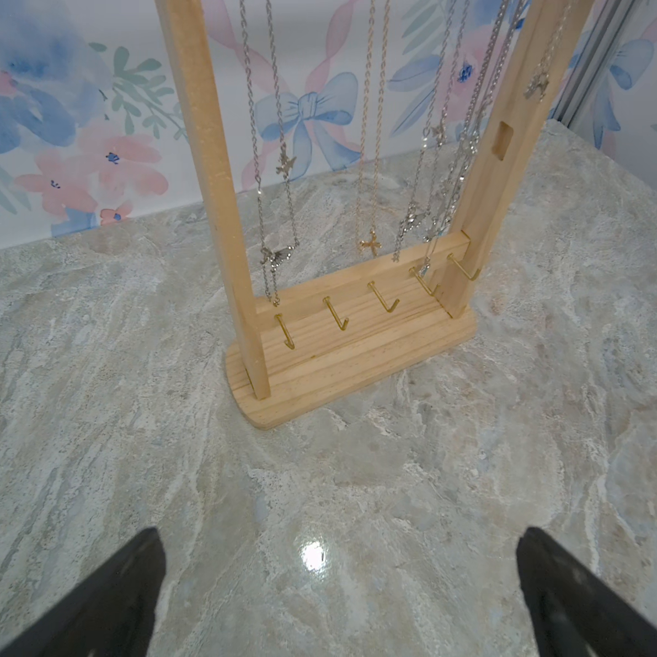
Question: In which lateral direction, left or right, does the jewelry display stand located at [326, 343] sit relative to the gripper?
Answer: left

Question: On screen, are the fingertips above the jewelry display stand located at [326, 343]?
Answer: no

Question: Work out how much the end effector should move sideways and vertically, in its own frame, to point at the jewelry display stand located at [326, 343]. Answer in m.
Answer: left by 0.016; down by 0.080

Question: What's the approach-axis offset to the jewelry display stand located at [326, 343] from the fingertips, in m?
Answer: 0.247

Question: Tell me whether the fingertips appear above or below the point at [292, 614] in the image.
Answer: above

